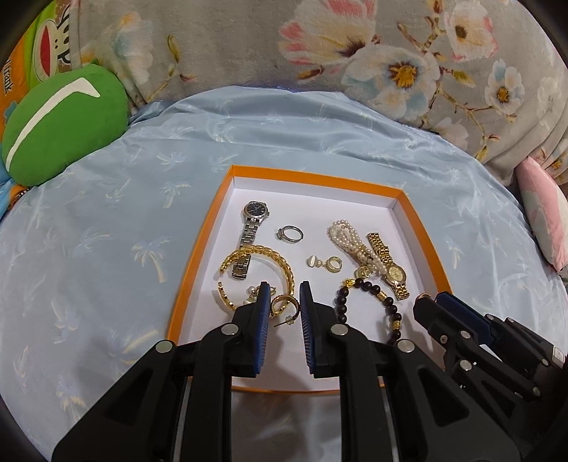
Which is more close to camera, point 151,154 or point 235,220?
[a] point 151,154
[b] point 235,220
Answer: b
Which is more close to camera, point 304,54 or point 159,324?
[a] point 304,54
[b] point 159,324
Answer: b
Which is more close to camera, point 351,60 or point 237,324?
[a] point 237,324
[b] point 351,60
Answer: a
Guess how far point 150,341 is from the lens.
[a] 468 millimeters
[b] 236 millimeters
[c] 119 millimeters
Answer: c
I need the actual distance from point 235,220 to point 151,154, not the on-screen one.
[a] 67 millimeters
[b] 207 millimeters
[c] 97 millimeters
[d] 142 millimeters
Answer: b
